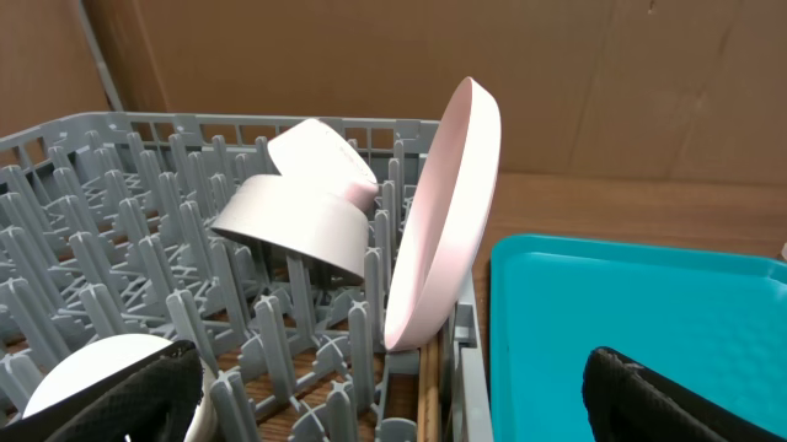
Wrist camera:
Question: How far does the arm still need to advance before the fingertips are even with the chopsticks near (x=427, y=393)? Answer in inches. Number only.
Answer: 4

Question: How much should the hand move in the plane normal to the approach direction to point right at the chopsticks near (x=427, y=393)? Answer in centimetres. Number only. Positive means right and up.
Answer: (2, -12)

